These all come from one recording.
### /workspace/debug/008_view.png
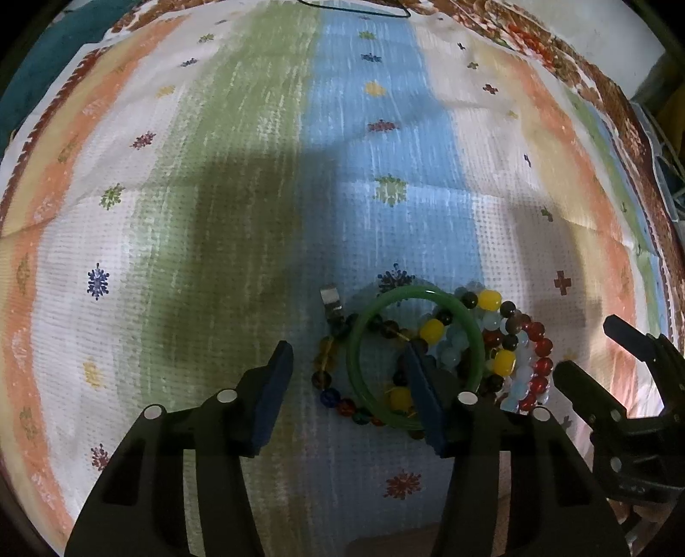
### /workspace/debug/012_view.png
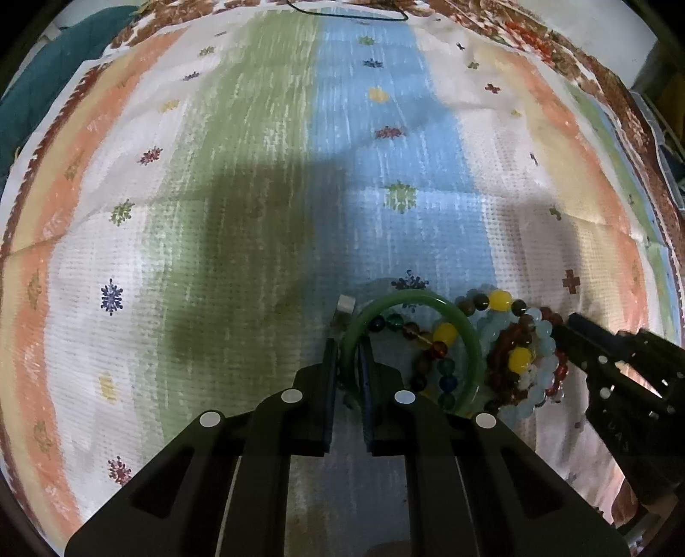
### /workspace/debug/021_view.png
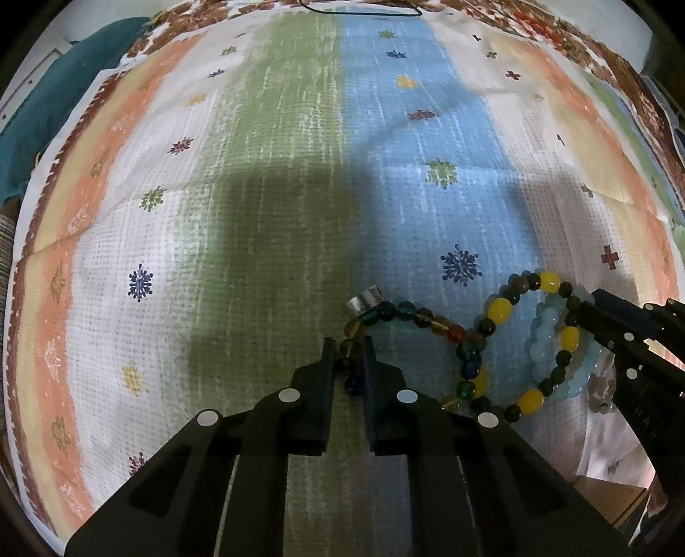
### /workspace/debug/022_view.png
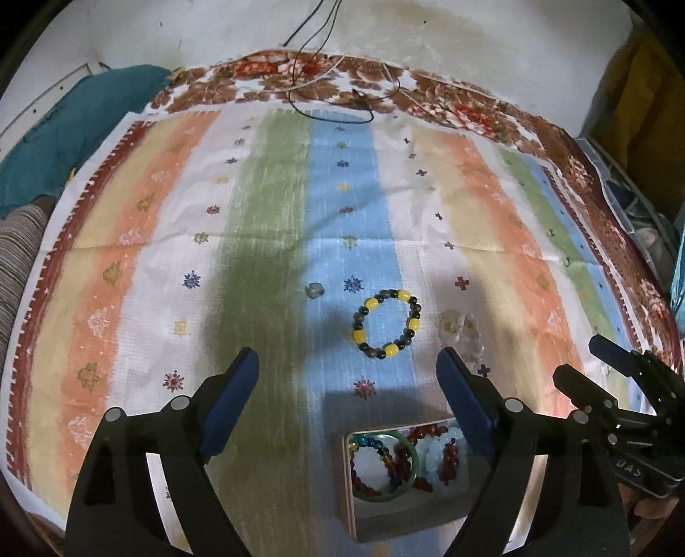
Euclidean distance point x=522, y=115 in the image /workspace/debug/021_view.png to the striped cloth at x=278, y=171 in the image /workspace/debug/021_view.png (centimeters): 21.2
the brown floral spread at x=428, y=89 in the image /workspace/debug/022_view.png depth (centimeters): 62.5
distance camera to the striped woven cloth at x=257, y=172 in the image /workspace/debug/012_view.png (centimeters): 15.0
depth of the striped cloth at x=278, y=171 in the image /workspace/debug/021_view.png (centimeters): 14.6
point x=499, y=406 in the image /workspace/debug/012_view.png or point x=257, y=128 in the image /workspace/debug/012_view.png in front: point x=499, y=406 in the image /workspace/debug/012_view.png
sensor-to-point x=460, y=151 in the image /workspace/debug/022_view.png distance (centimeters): 52.4
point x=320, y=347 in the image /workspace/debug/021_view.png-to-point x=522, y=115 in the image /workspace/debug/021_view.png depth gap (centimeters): 4.1
